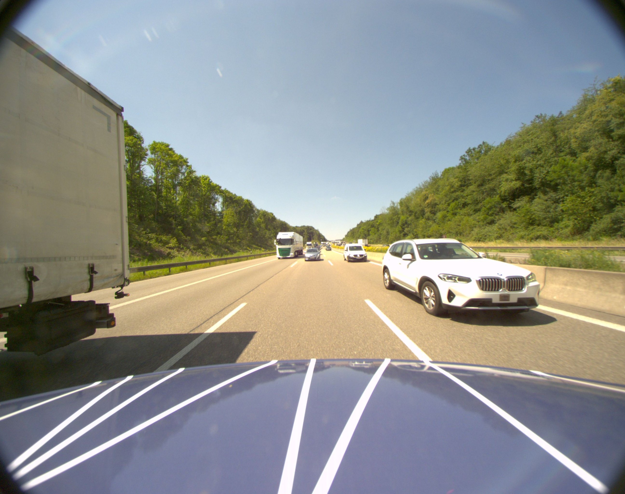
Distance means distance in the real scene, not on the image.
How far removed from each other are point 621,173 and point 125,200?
44.6m

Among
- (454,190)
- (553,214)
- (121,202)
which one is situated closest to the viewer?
(121,202)

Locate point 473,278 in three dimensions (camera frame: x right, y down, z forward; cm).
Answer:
(393, 71, 541)

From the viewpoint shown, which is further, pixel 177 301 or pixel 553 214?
pixel 553 214

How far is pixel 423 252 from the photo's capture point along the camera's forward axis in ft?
23.6

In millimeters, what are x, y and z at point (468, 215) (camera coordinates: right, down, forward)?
(39255, -8687, 55736)

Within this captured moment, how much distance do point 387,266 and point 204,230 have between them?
6597 cm

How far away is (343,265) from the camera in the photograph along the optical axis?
743 inches

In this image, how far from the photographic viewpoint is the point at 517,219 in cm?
3540

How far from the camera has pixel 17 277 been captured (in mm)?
2316

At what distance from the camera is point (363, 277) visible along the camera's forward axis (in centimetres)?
1143

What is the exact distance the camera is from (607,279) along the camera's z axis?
4.54 metres

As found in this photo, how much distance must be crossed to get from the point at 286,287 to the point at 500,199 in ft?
176

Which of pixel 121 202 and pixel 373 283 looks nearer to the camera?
pixel 121 202

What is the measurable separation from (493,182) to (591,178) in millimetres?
16721

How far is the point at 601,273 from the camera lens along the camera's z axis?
527 centimetres

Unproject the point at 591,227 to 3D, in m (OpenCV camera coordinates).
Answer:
(33.36, -2.59, 26.37)

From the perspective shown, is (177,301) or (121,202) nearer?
(121,202)

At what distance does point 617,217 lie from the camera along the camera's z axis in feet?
75.7

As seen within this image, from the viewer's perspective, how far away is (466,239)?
160 feet

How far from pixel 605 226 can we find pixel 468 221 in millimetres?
25286

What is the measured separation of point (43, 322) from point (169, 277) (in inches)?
531

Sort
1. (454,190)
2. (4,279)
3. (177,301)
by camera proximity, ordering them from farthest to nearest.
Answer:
1. (454,190)
2. (177,301)
3. (4,279)
